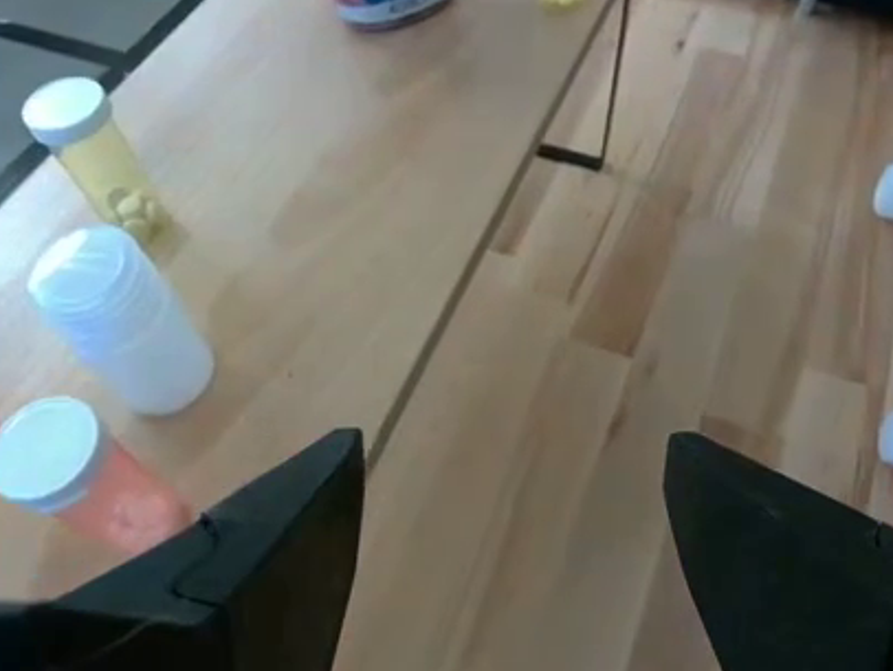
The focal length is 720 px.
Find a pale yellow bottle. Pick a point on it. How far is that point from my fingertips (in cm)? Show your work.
Where the fingertips would meet: pixel (530, 467), depth ≈ 11.0 cm
Pale yellow bottle: pixel (67, 113), depth ≈ 23.5 cm
Ahead = object depth - fingertip depth = 23.5 - 11.0 = 12.5 cm
Right of the fingertips ≈ -14.2 cm
Down from the fingertips ≈ -9.5 cm
Distance = √(ahead² + right² + down²) = √(12.5² + (-14.2)² + (-9.5)²) = 21.2 cm
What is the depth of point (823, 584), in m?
0.068
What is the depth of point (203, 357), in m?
0.231
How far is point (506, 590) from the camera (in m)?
0.341
